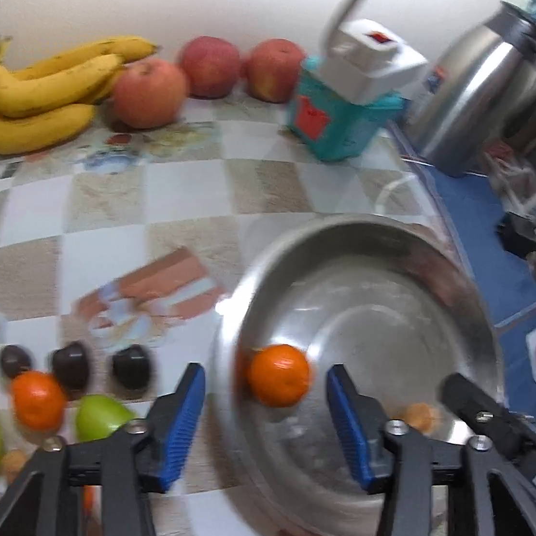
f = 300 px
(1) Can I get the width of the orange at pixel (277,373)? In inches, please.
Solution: 1.3 inches wide.
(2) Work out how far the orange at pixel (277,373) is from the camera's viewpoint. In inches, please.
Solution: The camera is 6.0 inches from the orange at pixel (277,373).
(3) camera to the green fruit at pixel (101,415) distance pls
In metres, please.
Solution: About 0.122 metres from the camera.
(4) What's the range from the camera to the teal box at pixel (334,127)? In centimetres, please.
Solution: Looks like 22.2 centimetres.
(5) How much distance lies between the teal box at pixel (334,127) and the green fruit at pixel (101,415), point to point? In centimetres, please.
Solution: They're about 26.7 centimetres apart.
